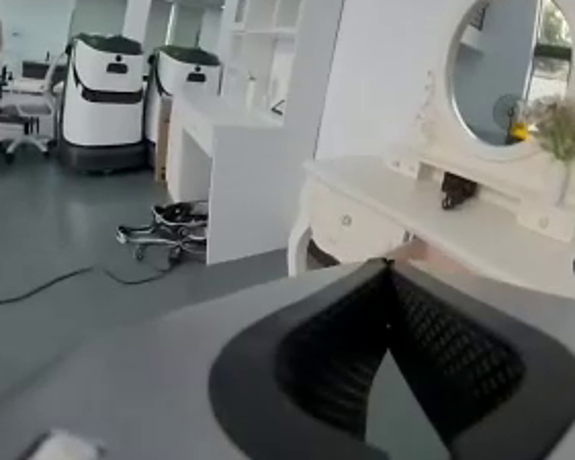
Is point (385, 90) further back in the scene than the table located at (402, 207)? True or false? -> True
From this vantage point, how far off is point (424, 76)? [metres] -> It's 1.027 m away.
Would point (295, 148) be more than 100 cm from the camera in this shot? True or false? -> True
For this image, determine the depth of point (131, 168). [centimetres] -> Depth: 260.5 cm.
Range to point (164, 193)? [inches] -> About 93.0 in.
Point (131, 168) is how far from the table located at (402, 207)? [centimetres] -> Around 244.2 cm.
